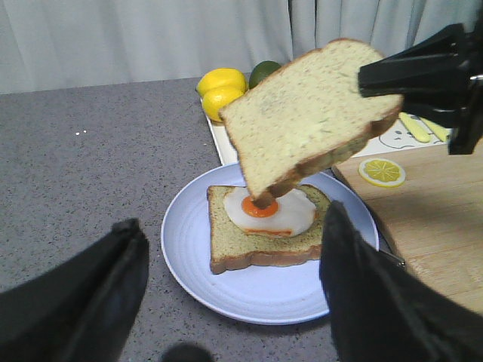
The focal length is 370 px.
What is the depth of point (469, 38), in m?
0.249
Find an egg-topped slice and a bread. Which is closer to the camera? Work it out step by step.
Egg-topped slice: pixel (290, 215), depth: about 39.3 cm
Bread: pixel (297, 124), depth: about 28.7 cm
Depths: 28.7 < 39.3
Closer to the camera: bread
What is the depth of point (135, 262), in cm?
9.7
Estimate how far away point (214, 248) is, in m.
0.371
